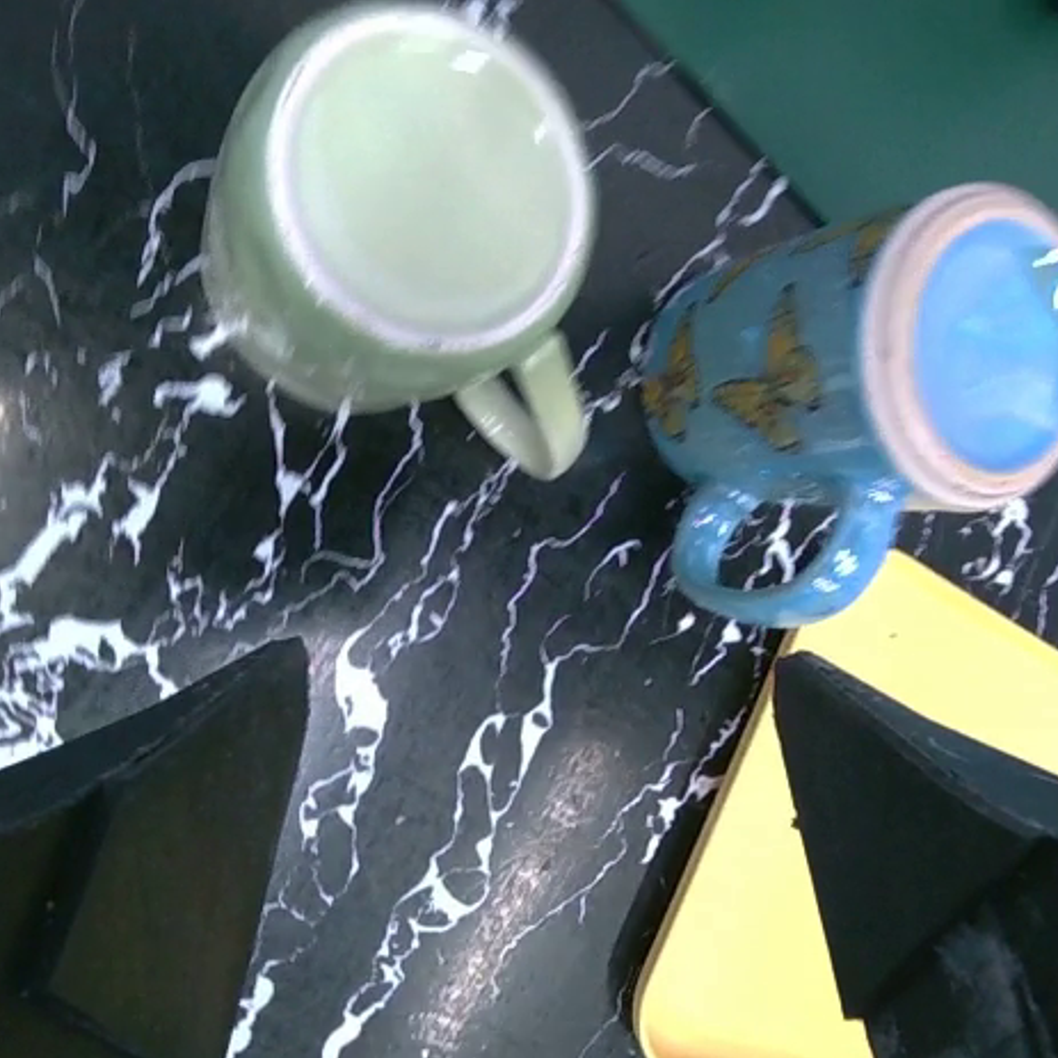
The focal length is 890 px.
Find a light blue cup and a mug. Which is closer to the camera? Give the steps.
Light blue cup: pixel (896, 362), depth ≈ 21.4 cm
Mug: pixel (398, 227), depth ≈ 18.6 cm
Compare the depths: 18.6 < 21.4
Closer to the camera: mug
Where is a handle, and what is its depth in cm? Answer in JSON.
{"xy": [544, 433], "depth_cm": 23.9}
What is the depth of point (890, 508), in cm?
23.8
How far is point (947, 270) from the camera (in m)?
0.216
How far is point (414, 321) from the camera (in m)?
0.189
